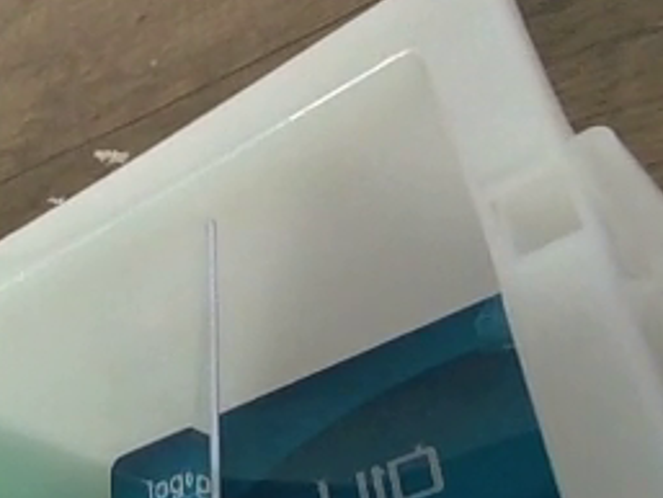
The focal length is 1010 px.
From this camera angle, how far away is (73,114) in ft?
0.947

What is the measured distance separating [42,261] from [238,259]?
2.7cm

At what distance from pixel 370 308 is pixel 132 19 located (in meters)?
0.172

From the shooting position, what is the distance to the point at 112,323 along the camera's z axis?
145 mm

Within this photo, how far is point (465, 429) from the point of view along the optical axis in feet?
0.479

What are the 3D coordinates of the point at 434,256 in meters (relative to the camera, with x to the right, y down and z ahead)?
(0.013, 0.001, 0.140)

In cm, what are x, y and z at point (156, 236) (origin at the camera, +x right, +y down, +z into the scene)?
(-2.3, -0.2, 13.1)

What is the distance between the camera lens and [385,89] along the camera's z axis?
11.5 cm

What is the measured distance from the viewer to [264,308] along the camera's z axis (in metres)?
0.146

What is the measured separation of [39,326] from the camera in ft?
0.469

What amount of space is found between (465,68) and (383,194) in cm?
2.6

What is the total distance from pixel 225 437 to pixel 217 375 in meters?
0.015

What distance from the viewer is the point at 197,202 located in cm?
12.6

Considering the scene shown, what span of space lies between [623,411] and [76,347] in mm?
89

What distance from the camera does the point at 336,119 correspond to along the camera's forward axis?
11.7cm

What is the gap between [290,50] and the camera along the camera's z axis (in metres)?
0.244

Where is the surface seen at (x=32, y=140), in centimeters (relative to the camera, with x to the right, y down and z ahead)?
(-9.1, -3.3, 29.6)
